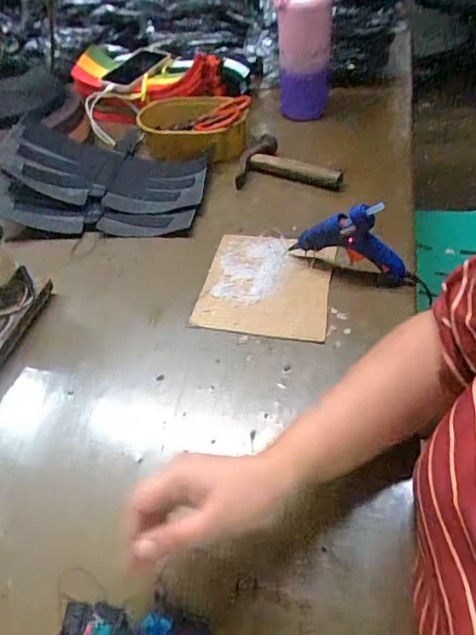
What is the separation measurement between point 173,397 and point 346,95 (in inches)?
30.21

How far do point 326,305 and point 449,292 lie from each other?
0.188 m

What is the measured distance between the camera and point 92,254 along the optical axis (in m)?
0.678

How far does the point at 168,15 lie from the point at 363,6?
15.31 inches

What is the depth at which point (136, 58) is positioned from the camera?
3.198 ft

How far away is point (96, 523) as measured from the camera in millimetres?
431

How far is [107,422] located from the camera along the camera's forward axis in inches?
19.88

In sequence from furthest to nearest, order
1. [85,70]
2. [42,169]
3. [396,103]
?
[396,103], [85,70], [42,169]

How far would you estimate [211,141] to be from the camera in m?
0.801

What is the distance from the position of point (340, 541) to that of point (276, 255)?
1.172 feet

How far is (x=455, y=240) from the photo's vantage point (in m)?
1.048

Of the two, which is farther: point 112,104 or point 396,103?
point 396,103

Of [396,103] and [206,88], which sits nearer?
[206,88]

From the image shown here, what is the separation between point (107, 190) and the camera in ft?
2.441

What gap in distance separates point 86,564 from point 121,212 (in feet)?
1.610

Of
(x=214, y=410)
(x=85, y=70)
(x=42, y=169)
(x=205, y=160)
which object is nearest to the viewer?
(x=214, y=410)

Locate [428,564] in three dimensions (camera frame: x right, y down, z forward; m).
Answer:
(0.116, 0.150, 0.296)

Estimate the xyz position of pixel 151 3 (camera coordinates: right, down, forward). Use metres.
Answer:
(-0.167, -0.603, 0.936)

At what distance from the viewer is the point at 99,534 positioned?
16.66 inches

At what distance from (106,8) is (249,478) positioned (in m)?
1.001

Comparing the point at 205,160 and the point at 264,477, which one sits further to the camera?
the point at 205,160

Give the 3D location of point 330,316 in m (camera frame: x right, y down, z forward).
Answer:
(0.108, -0.001, 0.567)

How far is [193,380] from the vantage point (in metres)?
0.518
